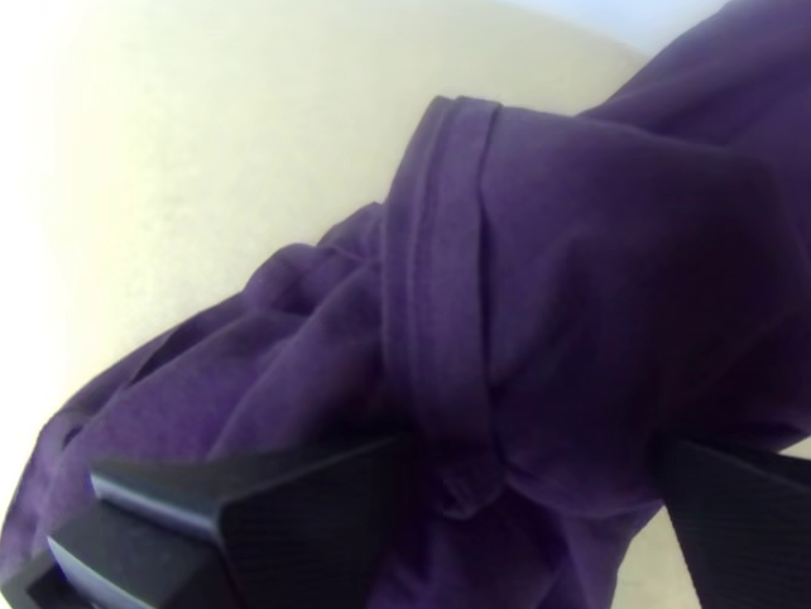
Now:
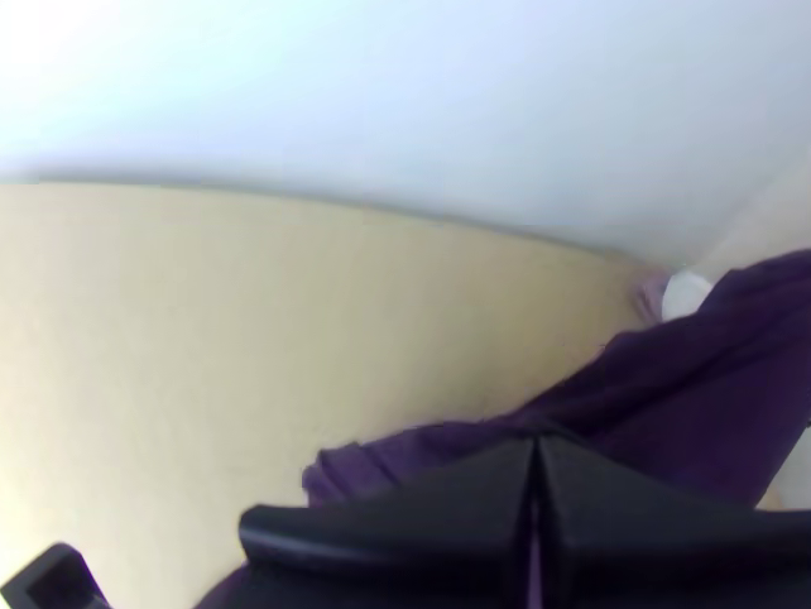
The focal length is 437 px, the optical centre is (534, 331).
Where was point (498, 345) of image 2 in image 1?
[556, 97]
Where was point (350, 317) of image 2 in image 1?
[363, 45]
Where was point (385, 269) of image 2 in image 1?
[410, 14]
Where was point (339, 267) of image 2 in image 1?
[351, 9]
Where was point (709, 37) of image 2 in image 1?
out of view
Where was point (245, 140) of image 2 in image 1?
out of view
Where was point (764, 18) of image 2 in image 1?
out of view
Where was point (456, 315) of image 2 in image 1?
[502, 61]
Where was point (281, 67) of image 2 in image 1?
out of view
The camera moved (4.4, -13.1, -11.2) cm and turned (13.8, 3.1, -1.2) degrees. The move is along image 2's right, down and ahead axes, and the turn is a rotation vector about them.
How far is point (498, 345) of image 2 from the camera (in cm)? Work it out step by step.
Match in image 1: (556, 97)
Lens distortion: too large to triangulate
Estimated depth ≈ 48.9 cm
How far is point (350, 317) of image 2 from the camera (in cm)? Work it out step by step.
Match in image 1: (363, 45)
Lens distortion: too large to triangulate
Estimated depth ≈ 39.5 cm
